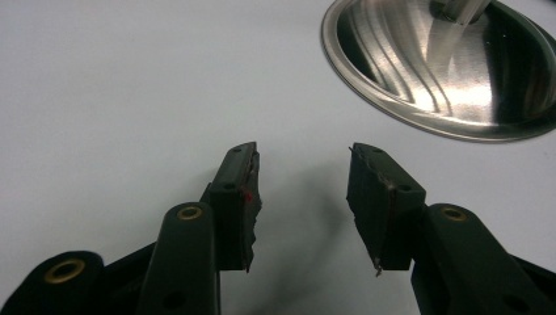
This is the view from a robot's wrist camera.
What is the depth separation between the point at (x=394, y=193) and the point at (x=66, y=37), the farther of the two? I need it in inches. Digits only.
3.9
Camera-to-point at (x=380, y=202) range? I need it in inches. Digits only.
2.9
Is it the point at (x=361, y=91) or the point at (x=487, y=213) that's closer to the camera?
point at (x=487, y=213)
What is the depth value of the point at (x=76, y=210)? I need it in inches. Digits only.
4.4
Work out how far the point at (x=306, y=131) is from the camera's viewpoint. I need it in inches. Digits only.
5.4
